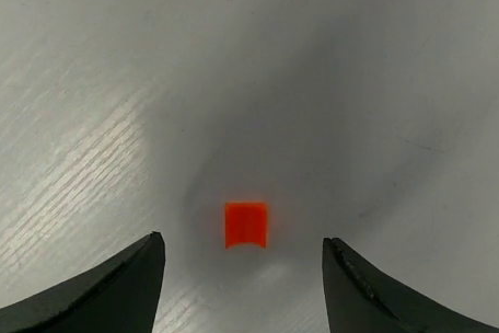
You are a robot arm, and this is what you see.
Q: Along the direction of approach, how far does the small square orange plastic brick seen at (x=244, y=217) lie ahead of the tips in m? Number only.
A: 0.017
